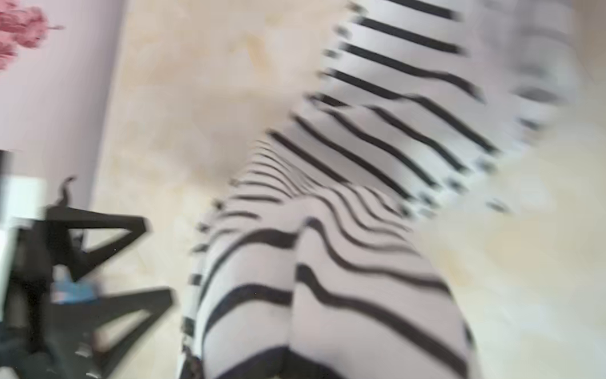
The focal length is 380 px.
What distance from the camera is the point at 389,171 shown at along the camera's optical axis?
255 millimetres

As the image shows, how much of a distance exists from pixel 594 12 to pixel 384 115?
0.112 meters

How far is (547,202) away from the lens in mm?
245

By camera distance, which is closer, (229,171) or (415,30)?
(415,30)

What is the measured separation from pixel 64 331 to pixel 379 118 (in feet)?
0.737

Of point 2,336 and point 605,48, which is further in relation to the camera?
point 605,48

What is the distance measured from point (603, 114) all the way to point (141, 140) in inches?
17.65

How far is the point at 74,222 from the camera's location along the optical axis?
26.8 cm

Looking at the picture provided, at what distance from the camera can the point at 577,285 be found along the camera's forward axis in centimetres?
23.7

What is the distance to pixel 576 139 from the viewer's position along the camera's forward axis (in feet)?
0.785

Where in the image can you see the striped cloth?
(363, 245)

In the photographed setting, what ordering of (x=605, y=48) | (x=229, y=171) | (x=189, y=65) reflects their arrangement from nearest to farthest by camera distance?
(x=605, y=48), (x=229, y=171), (x=189, y=65)

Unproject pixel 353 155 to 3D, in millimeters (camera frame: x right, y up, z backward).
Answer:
(29, 22, -259)

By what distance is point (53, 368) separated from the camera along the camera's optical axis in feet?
0.689

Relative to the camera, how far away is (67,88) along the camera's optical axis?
557 millimetres

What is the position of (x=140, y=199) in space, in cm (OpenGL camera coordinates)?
(-21.7, -1.3, -48.0)

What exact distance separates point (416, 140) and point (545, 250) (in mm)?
83

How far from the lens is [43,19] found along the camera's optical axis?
20.06 inches
